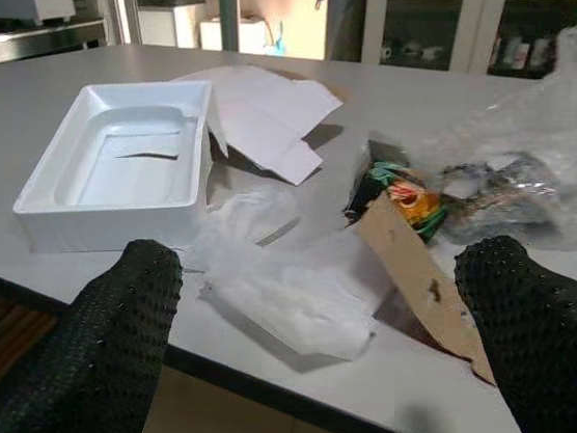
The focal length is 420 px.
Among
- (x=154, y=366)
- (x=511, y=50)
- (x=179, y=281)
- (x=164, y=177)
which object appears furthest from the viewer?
(x=511, y=50)

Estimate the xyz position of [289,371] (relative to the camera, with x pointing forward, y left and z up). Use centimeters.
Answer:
(15.7, 0.0, -5.9)

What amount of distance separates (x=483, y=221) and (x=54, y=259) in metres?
0.224

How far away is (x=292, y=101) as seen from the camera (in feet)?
1.214

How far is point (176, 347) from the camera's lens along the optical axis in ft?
0.552

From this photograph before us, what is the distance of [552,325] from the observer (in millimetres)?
69

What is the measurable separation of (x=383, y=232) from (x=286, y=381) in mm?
74

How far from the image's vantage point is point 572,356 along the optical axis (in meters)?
0.064

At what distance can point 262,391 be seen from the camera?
0.158m

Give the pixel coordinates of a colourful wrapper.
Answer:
(393,192)

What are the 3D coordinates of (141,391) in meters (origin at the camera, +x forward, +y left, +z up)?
(0.074, 0.026, -0.032)

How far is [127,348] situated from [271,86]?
0.344 meters

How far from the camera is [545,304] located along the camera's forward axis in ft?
0.234

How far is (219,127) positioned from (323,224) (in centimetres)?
11.7

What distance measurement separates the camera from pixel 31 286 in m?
0.195

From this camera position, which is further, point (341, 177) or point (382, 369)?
point (341, 177)

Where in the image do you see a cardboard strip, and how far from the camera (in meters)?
(414, 271), 0.178 meters

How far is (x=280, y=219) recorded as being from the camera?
0.832ft
